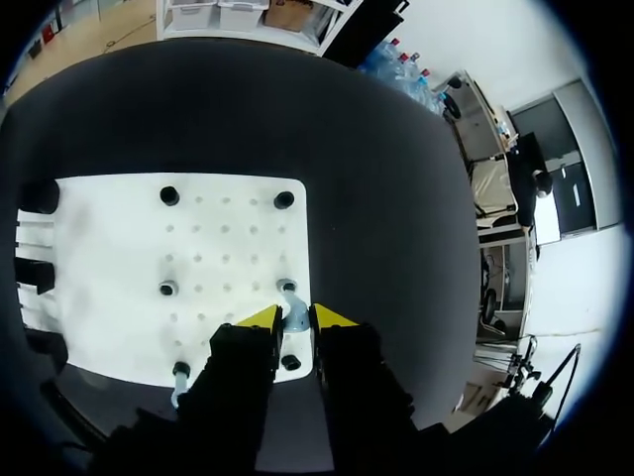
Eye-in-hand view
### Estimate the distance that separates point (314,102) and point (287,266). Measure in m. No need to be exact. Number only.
0.16

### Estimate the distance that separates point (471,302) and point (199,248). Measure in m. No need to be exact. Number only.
0.42

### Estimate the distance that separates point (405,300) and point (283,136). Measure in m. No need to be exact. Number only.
0.20

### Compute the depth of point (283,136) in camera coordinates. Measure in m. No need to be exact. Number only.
0.17

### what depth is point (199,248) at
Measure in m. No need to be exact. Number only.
0.13

